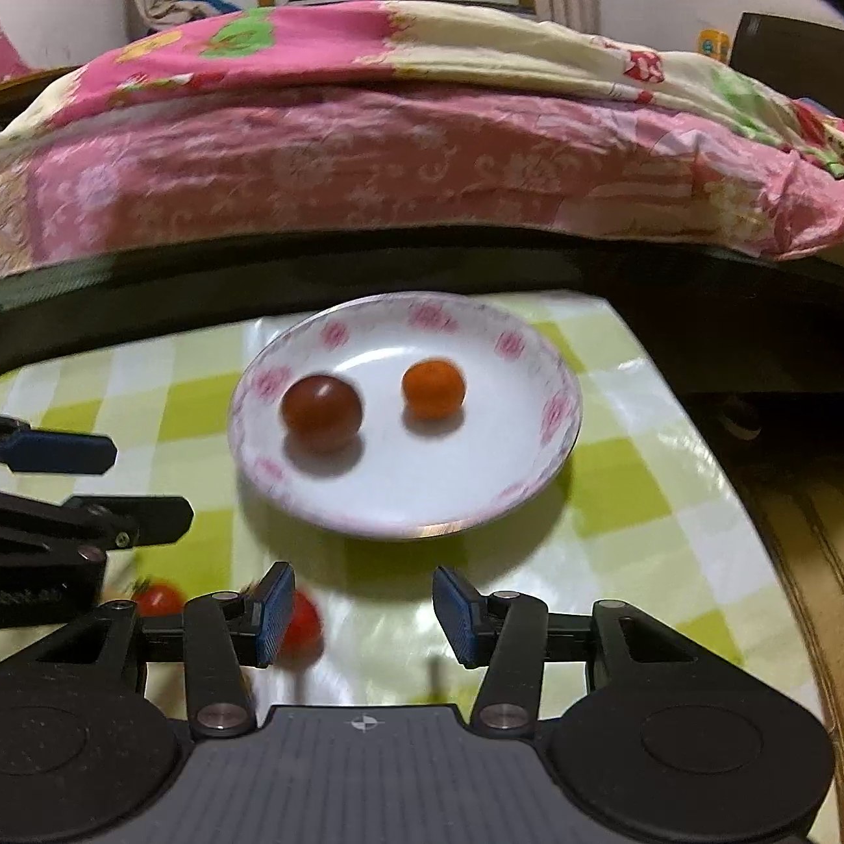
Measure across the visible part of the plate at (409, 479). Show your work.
Actual size ≈ 17.6 cm
Opposite edges: (229, 416), (581, 416)
Apparent size = 581 - 229 = 352 px
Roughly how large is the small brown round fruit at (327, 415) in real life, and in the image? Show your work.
Actual size ≈ 4.0 cm
Opposite edges: (295, 383), (351, 440)
Apparent size = √((351 - 295)² + (440 - 383)²) = 80 px
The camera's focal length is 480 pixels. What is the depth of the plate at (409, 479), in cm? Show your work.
Distance = focal length × actual size / apparent size = 480 × 17.6 / 352 = 24.0 cm
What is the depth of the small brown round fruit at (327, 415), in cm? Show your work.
Distance = focal length × actual size / apparent size = 480 × 4.0 / 80 = 24.0 cm
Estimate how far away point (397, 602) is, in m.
0.20
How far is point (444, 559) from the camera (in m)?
0.21
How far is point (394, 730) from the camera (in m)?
0.05
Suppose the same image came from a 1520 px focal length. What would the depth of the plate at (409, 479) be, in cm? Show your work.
Distance = focal length × actual size / apparent size = 1520 × 17.6 / 352 = 76.0 cm
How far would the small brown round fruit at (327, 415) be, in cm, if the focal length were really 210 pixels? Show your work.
Distance = focal length × actual size / apparent size = 210 × 4.0 / 80 = 10.5 cm
